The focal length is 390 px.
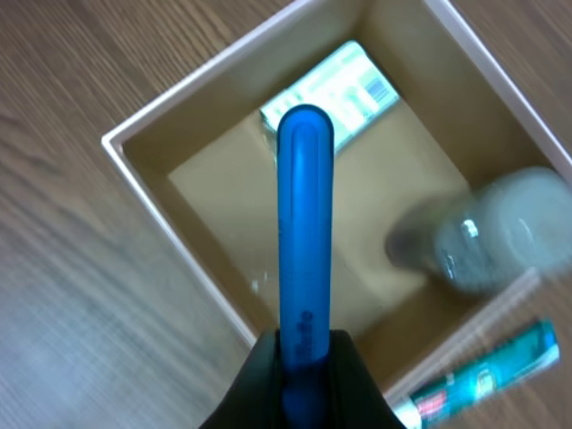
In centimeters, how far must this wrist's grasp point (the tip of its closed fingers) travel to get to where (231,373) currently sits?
20.6

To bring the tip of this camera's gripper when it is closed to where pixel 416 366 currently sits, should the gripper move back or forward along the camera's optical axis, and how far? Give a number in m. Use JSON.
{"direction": "forward", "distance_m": 0.093}

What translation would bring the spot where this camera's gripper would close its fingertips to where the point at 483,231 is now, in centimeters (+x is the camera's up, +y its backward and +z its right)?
(2.6, -8.6, 9.1)

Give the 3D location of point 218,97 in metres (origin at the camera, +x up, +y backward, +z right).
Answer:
(0.067, -0.222, -0.038)

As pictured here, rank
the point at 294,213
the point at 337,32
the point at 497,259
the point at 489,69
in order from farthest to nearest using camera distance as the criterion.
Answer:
the point at 337,32
the point at 489,69
the point at 497,259
the point at 294,213

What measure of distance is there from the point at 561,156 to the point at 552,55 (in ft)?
0.542

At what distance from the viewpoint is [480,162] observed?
26.1 centimetres

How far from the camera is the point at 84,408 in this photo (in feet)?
0.905

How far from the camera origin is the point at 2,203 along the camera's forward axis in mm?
285

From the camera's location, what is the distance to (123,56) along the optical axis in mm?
295

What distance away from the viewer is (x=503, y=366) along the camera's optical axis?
0.273 m

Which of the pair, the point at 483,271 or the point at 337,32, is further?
the point at 337,32

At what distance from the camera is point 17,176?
0.286 m

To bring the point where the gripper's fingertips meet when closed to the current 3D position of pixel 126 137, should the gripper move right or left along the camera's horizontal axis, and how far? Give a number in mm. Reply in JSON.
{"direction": "left", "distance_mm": 81}

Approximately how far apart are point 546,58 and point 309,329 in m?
0.345

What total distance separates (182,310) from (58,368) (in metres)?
0.094

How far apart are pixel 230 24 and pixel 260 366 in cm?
28.9

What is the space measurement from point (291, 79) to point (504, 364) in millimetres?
259

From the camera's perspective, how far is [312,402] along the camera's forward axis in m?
0.077

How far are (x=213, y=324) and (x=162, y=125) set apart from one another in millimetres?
149

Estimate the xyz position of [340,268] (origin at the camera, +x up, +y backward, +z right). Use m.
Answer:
(-0.040, -0.287, 0.041)

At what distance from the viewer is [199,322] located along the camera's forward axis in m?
0.282

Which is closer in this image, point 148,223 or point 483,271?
point 483,271

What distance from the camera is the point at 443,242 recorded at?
0.194 meters

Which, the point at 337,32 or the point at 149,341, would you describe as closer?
the point at 337,32

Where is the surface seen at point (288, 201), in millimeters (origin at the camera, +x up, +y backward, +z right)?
(2, -75, 1)

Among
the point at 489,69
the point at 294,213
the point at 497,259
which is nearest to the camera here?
the point at 294,213
